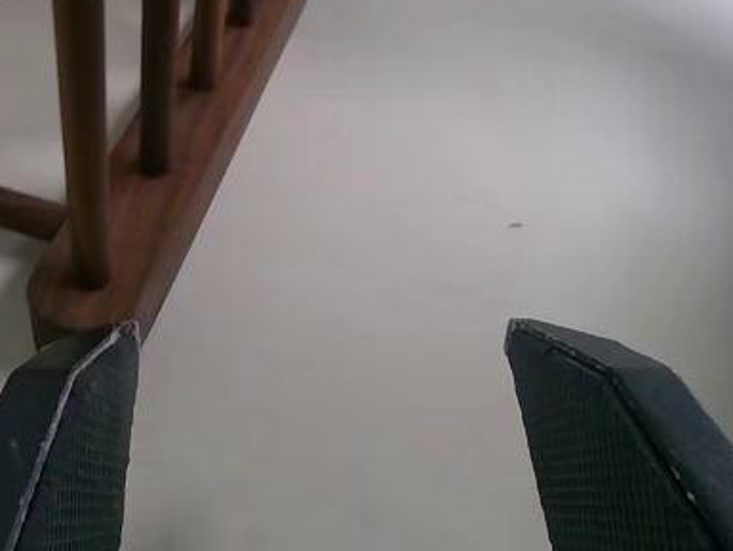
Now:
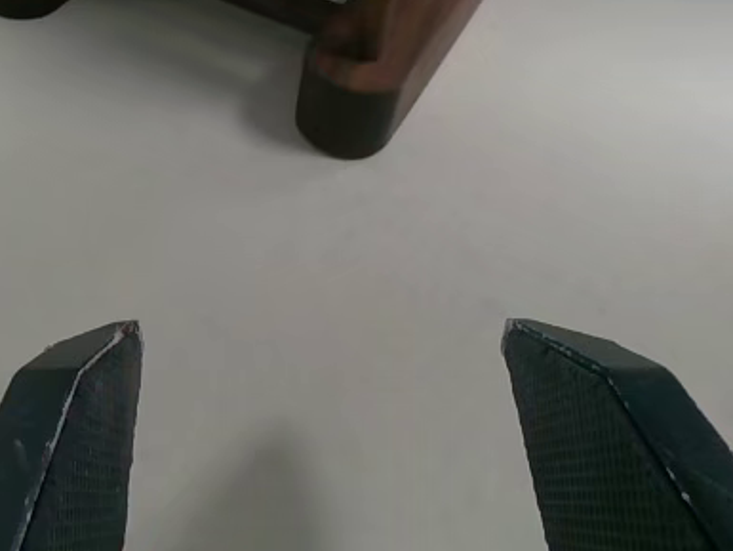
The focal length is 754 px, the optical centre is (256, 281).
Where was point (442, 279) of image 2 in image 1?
[197, 525]
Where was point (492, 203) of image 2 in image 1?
[246, 414]
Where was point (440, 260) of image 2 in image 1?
[194, 500]
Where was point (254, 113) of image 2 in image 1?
out of view
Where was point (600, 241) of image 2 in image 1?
[357, 439]
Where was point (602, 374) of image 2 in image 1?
on the gripper
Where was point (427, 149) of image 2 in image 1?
[176, 360]
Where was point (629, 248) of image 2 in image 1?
[386, 442]
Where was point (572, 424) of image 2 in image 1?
on the gripper
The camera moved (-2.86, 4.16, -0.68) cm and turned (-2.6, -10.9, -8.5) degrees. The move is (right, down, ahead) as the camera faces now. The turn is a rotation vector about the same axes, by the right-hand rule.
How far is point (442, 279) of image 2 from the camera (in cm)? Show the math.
Match in image 1: (197, 525)
Lens distortion: small
Corrected for the turn = (197, 525) rotated by (2.6, 10.9, 8.5) degrees = (308, 487)
Parallax in y = 487 - 279 = 208 px
Pixels from centre = 487 - 281 = 206 px
Depth = (focal length * move down - pixels from centre * move ahead) / parallax = (754 * 4.16 - 206 * (-0.68)) / 208 = (3136.64 - (-140.08)) / 208 = 3276.72 / 208 = 15.8 cm
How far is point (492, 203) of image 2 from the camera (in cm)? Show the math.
Match in image 1: (246, 414)
Lens distortion: small
Corrected for the turn = (246, 414) rotated by (2.6, 10.9, 8.5) degrees = (373, 388)
Parallax in y = 388 - 203 = 185 px
Pixels from centre = 388 - 281 = 107 px
Depth = (focal length * move down - pixels from centre * move ahead) / parallax = (754 * 4.16 - 107 * (-0.68)) / 185 = (3136.64 - (-72.76)) / 185 = 3209.4 / 185 = 17.3 cm
